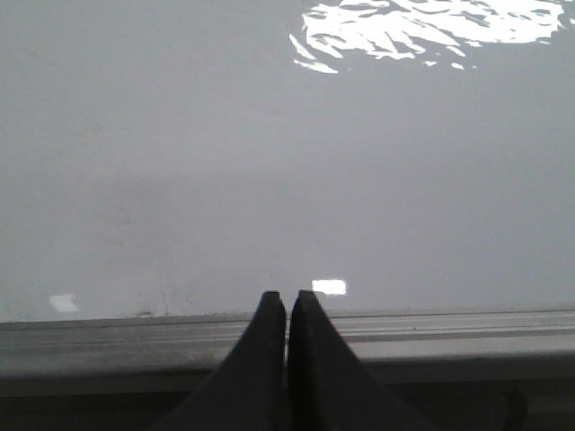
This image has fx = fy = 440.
### depth of the spot at (x=393, y=342)
No need to be exact.
164 millimetres

### depth from camera for the spot at (x=369, y=180)
No need to be exact.
181 millimetres

### Depth estimate for the spot at (x=355, y=201), please. No need to be exact.
180 millimetres

### Give me the range from the camera to the spot at (x=400, y=410). No need to be exact.
67 millimetres

### The spot at (x=516, y=64) — depth? No need to be exact.
187 millimetres

### Along the viewing direction, how far away is the spot at (x=171, y=246)? No need to be exact.
179 millimetres

### How far is the spot at (x=508, y=209) from where the picture was taken? No need to be exact.
179 millimetres

